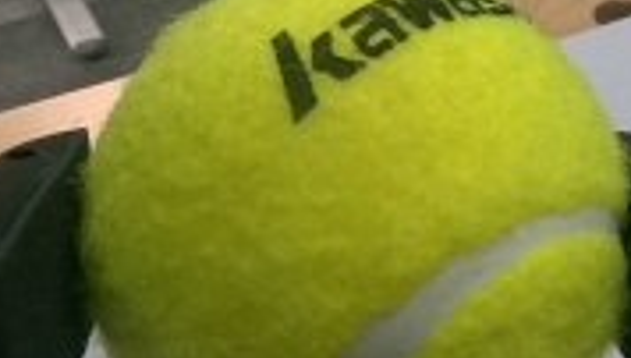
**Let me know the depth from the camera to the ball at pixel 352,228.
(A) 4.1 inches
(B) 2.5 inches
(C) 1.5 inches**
(B) 2.5 inches

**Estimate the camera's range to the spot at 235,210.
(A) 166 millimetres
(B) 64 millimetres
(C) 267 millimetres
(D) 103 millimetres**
(B) 64 millimetres

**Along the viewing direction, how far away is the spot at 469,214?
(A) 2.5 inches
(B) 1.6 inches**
(A) 2.5 inches

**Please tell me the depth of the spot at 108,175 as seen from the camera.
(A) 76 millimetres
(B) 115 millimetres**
(A) 76 millimetres

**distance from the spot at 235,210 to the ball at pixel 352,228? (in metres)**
0.010 metres

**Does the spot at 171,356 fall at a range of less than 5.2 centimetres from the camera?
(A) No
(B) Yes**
(A) No

